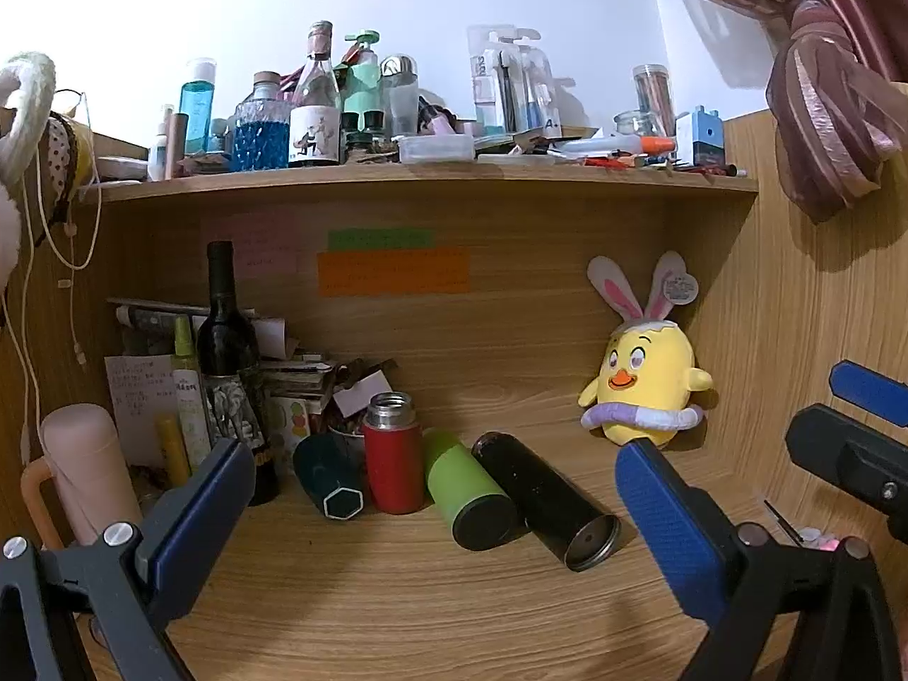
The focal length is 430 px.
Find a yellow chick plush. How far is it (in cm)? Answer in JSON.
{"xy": [641, 389], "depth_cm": 50.8}
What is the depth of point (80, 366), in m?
0.36
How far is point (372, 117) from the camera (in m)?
0.44
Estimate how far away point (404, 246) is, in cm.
59.5
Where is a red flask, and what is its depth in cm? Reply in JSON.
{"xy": [394, 453], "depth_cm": 42.7}
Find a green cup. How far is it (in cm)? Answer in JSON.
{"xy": [473, 504], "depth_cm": 36.5}
